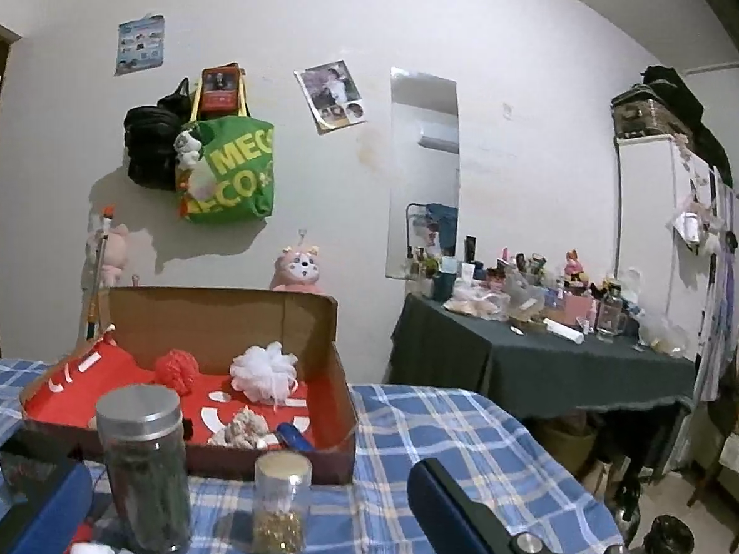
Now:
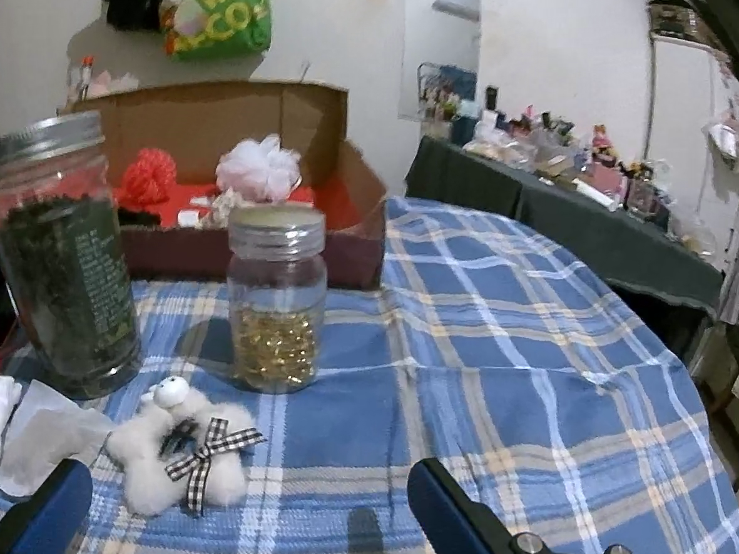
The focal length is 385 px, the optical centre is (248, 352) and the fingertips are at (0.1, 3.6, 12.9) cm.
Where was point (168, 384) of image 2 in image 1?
out of view
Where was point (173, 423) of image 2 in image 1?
out of view
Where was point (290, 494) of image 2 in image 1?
out of view
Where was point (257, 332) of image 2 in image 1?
[268, 528]
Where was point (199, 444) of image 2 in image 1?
out of view
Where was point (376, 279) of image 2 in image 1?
[349, 477]
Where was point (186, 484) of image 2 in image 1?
out of view
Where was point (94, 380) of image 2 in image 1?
[163, 552]
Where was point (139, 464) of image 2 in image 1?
out of view
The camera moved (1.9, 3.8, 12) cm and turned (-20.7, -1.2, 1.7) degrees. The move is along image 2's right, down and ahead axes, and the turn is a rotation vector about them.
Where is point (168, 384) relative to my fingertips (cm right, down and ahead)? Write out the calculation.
In image 1: out of view, so can't triangulate
Depth by eye ≈ 15.9 cm
Right of the camera = (x - centre x) × depth / focal length = (168 - 248) × 15.9 / 385 = -3.3 cm
Down from the camera = (y - centre y) × depth / focal length = (384 - 352) × 15.9 / 385 = 1.3 cm
From the fingertips = (right, down, depth) - fingertips = (-3.3, 1.3, 15.9) - (0.1, 3.6, 12.9) = (-3.4, -2.3, 3.0) cm
Between the fingers? no
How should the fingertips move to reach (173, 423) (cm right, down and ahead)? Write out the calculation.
In image 1: out of view, so can't triangulate
Depth by eye ≈ 15.3 cm
Right of the camera = (x - centre x) × depth / focal length = (173 - 248) × 15.3 / 385 = -3.0 cm
Down from the camera = (y - centre y) × depth / focal length = (423 - 352) × 15.3 / 385 = 2.8 cm
From the fingertips = (right, down, depth) - fingertips = (-3.0, 2.8, 15.3) - (0.1, 3.6, 12.9) = (-3.1, -0.8, 2.4) cm
Between the fingers? no
